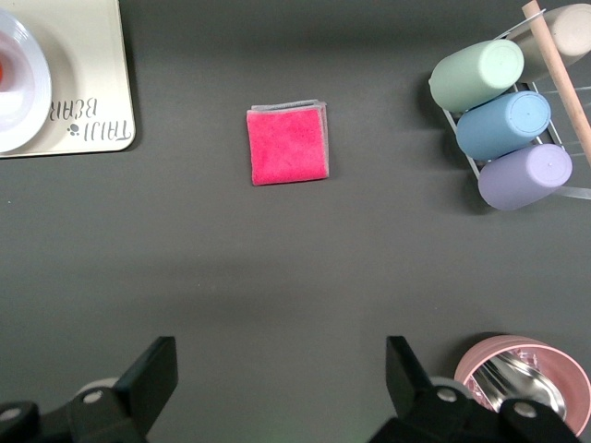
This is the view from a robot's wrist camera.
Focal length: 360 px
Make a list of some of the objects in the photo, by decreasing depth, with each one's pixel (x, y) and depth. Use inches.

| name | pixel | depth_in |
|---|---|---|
| white bowl | [25, 82] | 22.4 |
| metal ladle | [503, 377] | 21.6 |
| pink cloth | [289, 141] | 21.5 |
| pink bowl | [568, 376] | 20.9 |
| purple cup | [524, 176] | 16.5 |
| blue cup | [506, 124] | 16.1 |
| green cup | [476, 74] | 15.9 |
| beige cup | [570, 26] | 15.0 |

